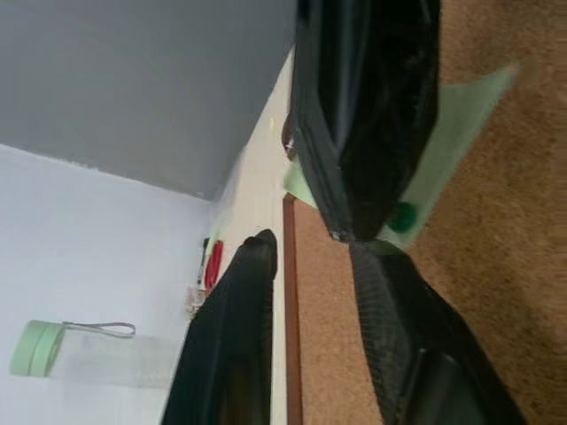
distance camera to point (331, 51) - 6.8 centimetres.
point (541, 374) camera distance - 9.5 centimetres.
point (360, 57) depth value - 6.6 centimetres.
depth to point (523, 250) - 10.8 centimetres.
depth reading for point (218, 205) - 79.6 centimetres.
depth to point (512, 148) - 12.1 centimetres.
